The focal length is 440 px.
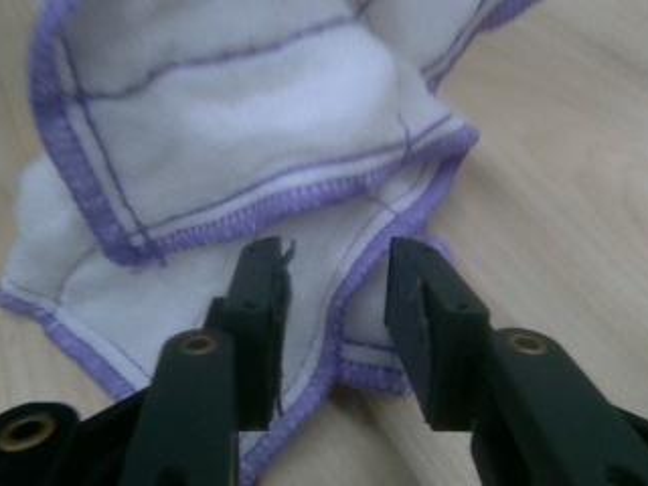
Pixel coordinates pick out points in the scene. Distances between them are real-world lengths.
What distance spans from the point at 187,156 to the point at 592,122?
0.145m

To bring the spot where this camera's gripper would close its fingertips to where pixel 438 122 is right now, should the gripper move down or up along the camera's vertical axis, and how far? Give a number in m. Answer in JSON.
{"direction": "up", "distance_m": 0.037}

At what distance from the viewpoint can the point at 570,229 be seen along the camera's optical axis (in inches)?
5.65

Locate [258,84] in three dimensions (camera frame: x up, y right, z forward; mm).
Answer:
(39, -16, 106)

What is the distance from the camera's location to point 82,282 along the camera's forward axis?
0.390 feet

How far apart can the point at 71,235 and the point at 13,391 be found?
0.177 feet

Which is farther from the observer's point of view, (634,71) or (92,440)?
(634,71)

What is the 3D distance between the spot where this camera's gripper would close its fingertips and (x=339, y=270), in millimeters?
14

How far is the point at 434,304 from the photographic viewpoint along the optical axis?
3.01 inches

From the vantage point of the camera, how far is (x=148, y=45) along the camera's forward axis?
0.325 ft

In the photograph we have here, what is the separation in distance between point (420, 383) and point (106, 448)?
0.052m

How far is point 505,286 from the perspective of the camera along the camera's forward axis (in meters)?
0.135

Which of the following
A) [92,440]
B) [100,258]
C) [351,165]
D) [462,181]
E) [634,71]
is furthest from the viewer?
[634,71]

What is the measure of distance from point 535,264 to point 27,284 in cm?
16.0

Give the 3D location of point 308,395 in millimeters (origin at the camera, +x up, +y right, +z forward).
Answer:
(-36, -4, 104)

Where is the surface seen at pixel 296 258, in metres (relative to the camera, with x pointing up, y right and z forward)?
(-0.003, -0.006, 0.096)

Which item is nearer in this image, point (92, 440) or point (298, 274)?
point (92, 440)

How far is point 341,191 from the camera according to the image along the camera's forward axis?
0.092 meters

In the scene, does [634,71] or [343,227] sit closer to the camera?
[343,227]

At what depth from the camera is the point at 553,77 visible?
6.93 inches

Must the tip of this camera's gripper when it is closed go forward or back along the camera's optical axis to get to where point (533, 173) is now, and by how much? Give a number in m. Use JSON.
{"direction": "forward", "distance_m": 0.042}

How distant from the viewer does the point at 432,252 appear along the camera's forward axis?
0.092 metres

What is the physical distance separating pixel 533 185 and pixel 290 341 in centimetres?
10.4

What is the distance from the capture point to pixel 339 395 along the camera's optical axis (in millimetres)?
108

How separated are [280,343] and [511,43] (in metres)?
0.170

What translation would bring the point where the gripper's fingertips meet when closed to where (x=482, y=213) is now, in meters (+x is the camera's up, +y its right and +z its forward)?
(0.016, 0.051, 0.035)

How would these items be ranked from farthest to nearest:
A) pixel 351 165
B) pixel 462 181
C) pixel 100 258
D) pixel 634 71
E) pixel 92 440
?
1. pixel 634 71
2. pixel 462 181
3. pixel 100 258
4. pixel 351 165
5. pixel 92 440
